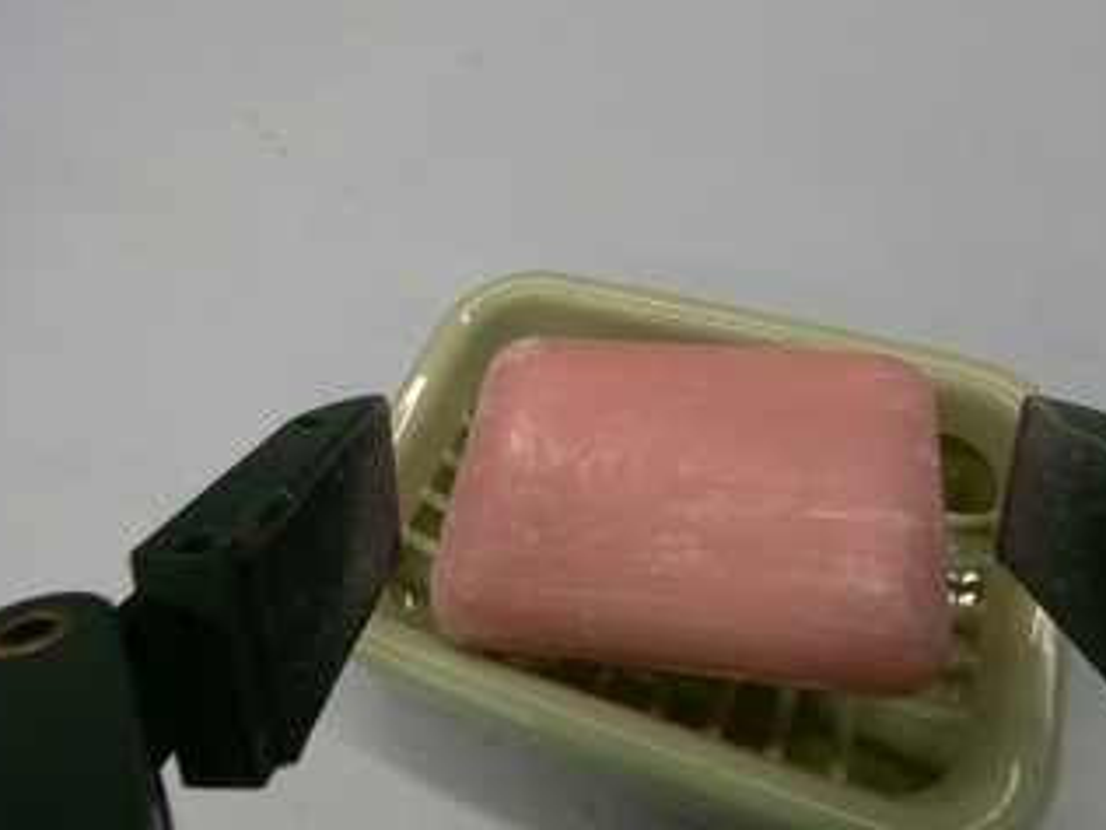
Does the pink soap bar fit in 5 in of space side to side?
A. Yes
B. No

A

